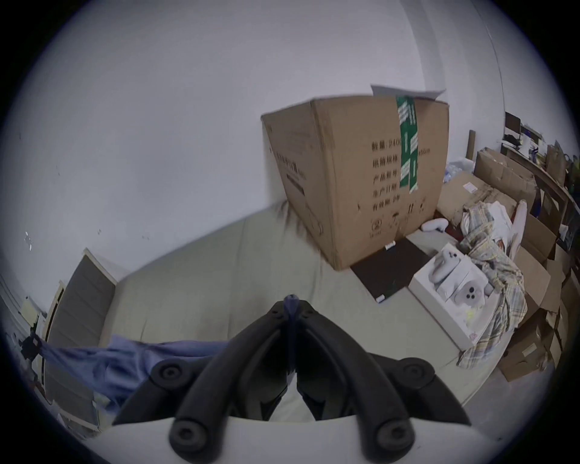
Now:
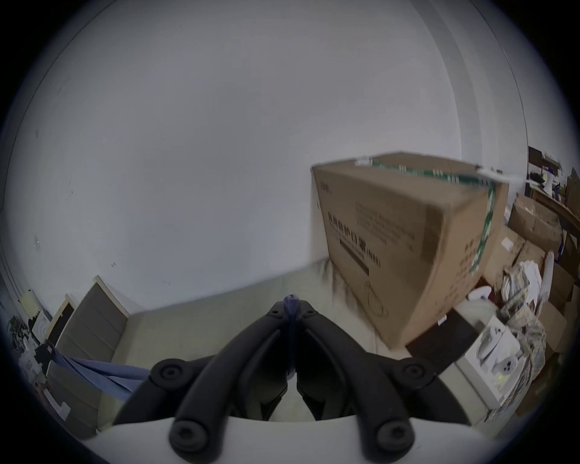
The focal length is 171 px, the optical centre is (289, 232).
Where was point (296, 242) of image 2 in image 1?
[254, 185]
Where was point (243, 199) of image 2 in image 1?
[204, 150]
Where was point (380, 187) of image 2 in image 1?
[291, 112]
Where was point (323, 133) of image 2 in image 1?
[271, 89]
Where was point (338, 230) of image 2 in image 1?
[284, 166]
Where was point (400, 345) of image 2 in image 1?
[343, 263]
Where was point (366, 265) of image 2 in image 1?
[302, 187]
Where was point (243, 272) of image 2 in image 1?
[209, 217]
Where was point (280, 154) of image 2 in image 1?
[233, 110]
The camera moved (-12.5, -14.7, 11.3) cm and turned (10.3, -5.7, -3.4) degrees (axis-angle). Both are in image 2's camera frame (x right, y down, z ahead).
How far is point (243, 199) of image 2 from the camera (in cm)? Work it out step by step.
In image 1: (204, 150)
Lens distortion: too large to triangulate
Depth ~ 70.8 cm
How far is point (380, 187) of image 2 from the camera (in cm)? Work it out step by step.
In image 1: (291, 112)
Lens distortion: too large to triangulate
Depth ~ 31.1 cm
